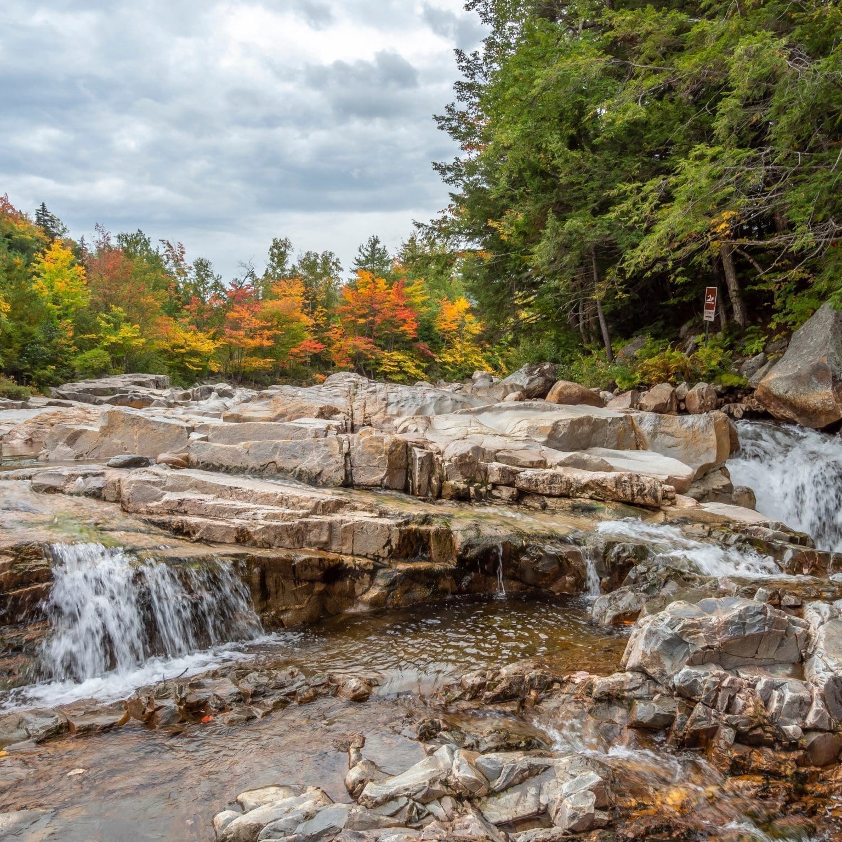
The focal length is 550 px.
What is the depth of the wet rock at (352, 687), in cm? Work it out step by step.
Edges: (337, 689), (372, 688)
Real size ≈ 32.5 cm
Apparent size = sqrt((372 - 337)^2 + (689 - 688)^2) = 35 px
Distance from the camera = focal length * real size / apparent size = 550 * 32.5 / 35 = 510.7 cm
